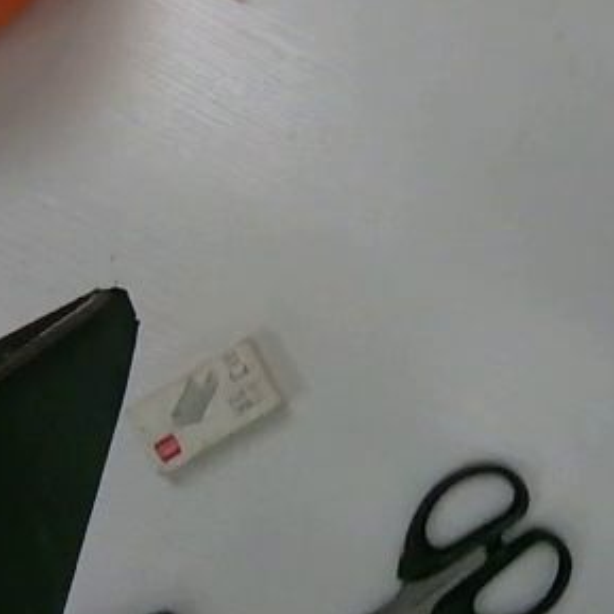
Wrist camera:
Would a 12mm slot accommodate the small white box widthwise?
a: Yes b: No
b
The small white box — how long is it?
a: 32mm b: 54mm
b
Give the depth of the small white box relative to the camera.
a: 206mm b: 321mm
b
